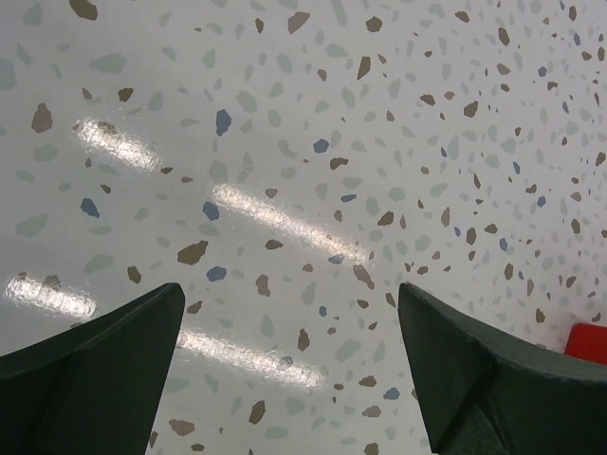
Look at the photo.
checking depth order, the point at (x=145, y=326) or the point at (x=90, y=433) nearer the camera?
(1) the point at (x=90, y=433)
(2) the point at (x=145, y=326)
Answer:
(1) the point at (x=90, y=433)
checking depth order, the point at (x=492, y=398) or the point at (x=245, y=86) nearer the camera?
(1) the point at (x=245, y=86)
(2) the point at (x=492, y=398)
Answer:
(2) the point at (x=492, y=398)
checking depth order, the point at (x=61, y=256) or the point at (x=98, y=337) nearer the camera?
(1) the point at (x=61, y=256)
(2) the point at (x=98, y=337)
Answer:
(2) the point at (x=98, y=337)
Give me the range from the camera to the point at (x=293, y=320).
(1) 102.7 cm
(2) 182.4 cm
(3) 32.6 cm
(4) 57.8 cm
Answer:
(3) 32.6 cm
